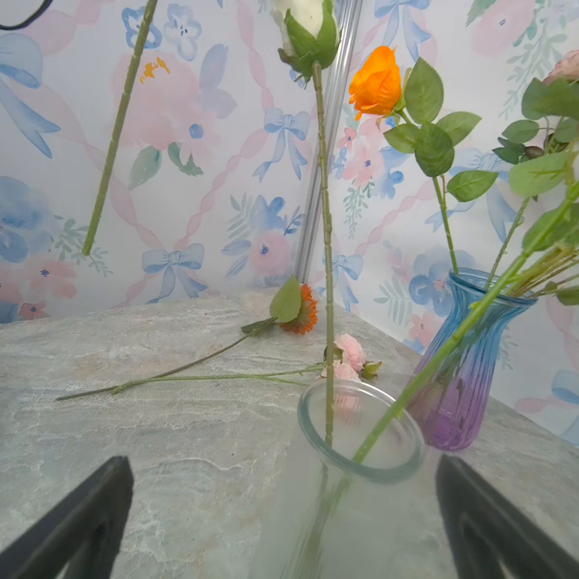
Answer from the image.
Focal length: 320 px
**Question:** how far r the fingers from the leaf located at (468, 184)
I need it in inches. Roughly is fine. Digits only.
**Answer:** 15

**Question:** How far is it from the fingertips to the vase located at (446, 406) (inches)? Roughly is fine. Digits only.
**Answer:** 17

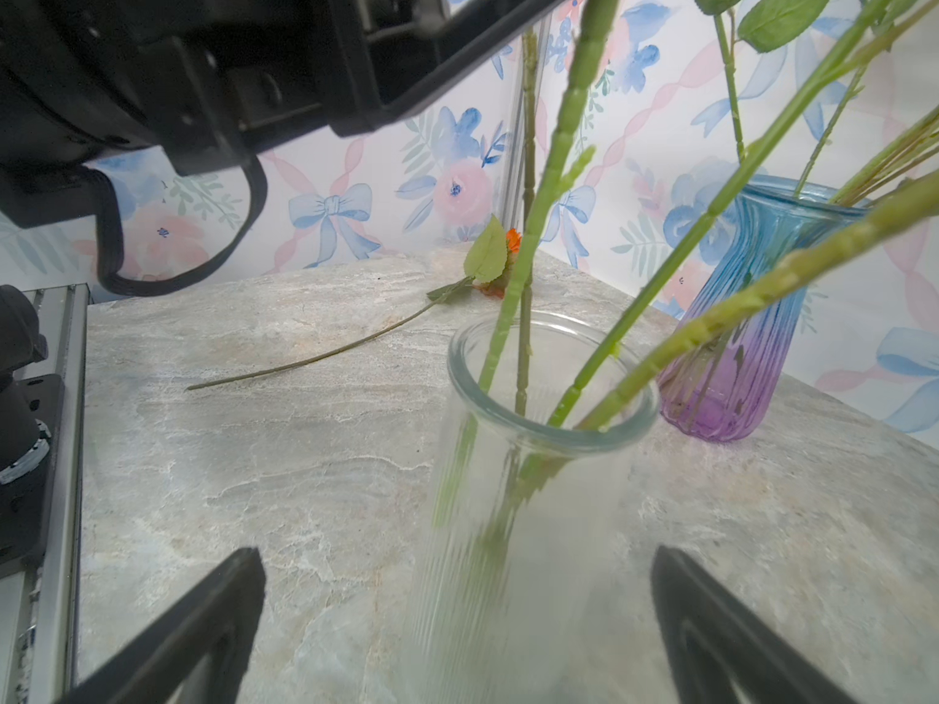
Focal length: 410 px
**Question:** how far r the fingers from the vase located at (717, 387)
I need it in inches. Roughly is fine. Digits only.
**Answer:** 15

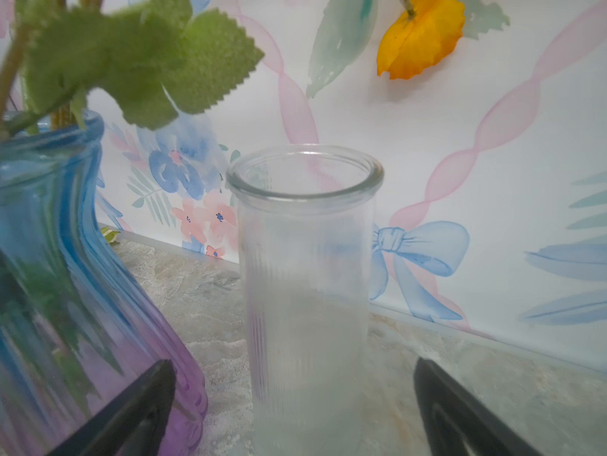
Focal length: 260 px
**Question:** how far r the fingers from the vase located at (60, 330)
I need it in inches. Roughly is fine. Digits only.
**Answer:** 4

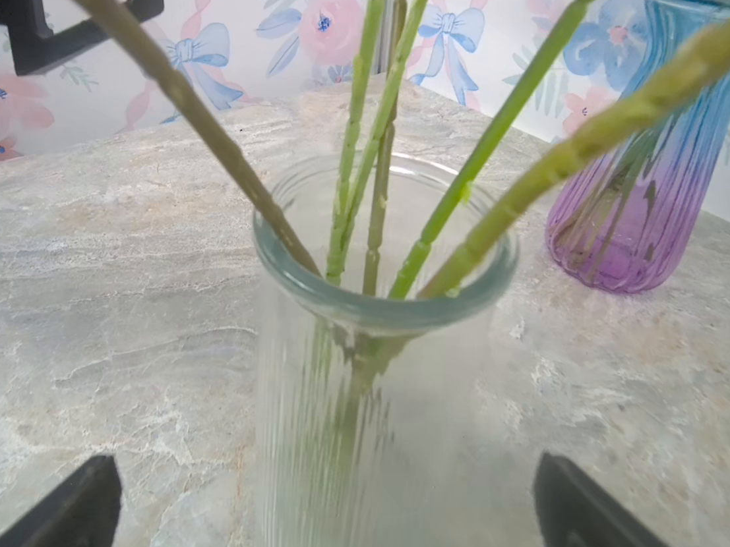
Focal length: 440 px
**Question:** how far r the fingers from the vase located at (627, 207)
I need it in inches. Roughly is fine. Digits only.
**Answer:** 15

